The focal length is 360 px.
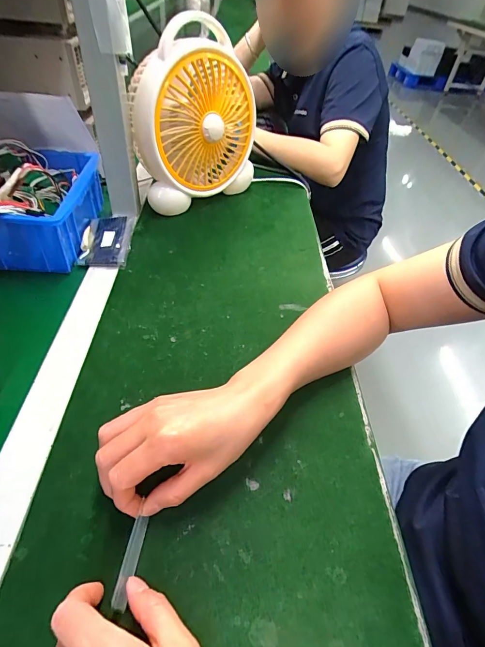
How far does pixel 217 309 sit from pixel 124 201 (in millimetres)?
371

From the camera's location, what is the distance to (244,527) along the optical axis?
0.931 feet

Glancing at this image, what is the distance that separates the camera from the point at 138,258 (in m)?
0.524

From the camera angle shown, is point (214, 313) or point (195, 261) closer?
point (214, 313)

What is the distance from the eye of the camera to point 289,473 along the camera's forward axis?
31.7 cm

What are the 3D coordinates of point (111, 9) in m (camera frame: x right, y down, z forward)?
(-0.160, -0.384, 0.449)

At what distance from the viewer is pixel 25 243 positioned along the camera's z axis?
0.460m

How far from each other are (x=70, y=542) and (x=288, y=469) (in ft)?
0.594

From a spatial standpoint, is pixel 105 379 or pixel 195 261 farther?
pixel 195 261

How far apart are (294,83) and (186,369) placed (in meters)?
0.823

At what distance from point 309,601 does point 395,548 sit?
81 mm

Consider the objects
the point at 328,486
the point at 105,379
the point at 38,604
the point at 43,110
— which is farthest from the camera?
the point at 43,110

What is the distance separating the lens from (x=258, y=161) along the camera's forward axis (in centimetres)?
70.3

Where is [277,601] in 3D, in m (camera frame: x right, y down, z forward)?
(0.024, 0.197, 0.253)

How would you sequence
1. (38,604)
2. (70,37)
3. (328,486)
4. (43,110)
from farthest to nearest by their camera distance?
(70,37) → (43,110) → (328,486) → (38,604)

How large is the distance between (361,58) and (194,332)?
70.7 cm

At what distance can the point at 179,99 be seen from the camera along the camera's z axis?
0.542 m

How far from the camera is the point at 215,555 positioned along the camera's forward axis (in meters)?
0.270

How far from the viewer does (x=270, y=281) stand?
50.7 cm

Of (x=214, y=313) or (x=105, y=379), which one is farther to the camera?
(x=214, y=313)

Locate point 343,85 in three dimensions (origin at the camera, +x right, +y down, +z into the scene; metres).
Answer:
(0.212, -0.499, 0.767)

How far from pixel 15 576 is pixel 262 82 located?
121.4 cm

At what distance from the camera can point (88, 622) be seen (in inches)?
7.88
